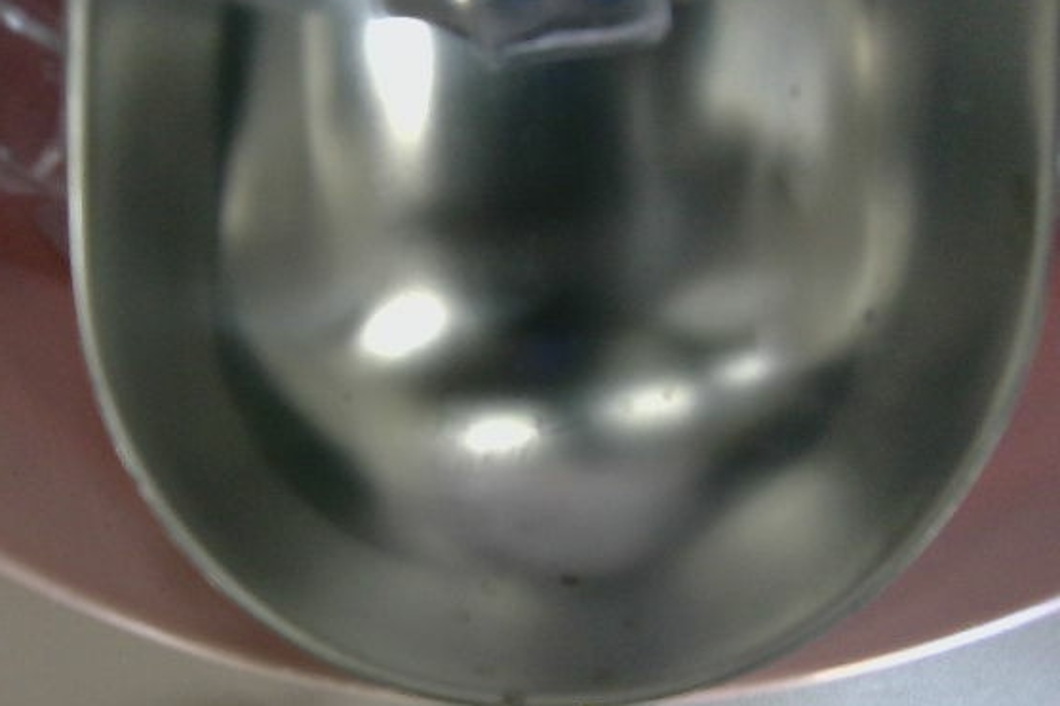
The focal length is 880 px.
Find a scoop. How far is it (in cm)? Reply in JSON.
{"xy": [547, 385], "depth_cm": 11.4}
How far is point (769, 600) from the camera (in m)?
0.102
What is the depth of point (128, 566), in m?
0.120
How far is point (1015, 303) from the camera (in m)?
0.094
